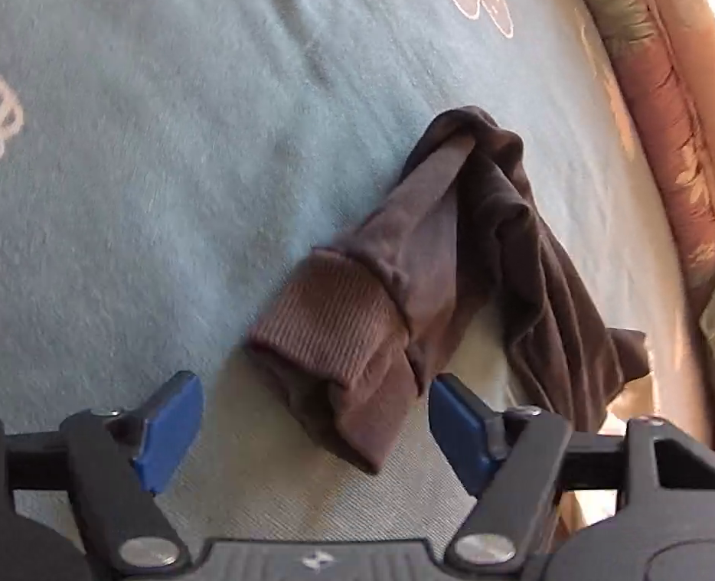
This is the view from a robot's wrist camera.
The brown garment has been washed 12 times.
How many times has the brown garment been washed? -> It has been washed 12 times.
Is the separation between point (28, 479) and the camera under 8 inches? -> yes
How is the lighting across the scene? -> Soft light falls across the scene, with brighter, warmer patches on the right side.
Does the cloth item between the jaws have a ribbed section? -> Yes, it does
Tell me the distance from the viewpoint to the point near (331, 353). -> 7.2 inches
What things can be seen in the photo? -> Gripper, brown garment, blue-green fabric surface, reddish patterned fabric
